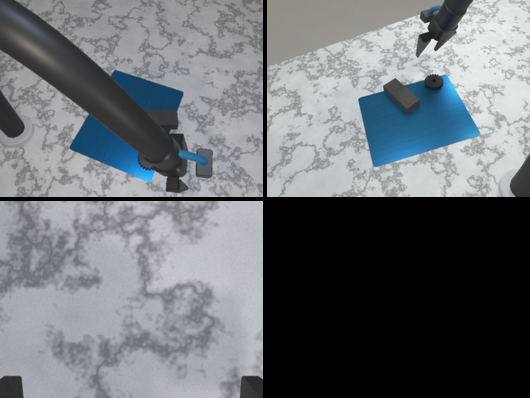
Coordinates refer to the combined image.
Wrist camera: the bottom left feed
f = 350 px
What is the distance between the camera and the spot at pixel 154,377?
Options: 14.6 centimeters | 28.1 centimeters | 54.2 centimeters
14.6 centimeters
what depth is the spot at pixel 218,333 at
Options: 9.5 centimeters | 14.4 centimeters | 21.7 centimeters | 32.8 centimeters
14.4 centimeters
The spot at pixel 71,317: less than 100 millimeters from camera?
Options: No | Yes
No
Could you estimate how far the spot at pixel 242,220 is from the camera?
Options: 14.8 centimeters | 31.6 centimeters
14.8 centimeters
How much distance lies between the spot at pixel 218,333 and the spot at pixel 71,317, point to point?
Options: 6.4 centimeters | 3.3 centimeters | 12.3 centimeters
6.4 centimeters
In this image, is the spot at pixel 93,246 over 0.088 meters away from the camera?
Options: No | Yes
Yes
